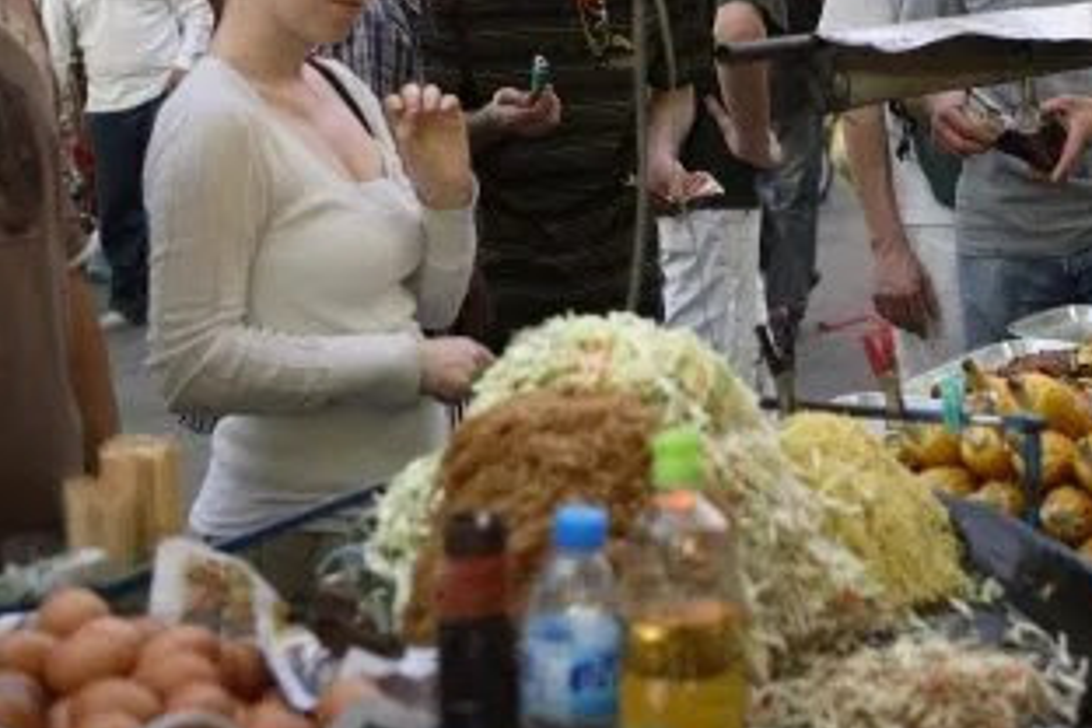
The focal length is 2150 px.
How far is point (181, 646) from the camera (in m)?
2.29
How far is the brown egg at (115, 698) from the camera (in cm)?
216.2
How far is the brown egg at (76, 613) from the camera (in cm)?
235.0
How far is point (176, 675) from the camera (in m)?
2.23
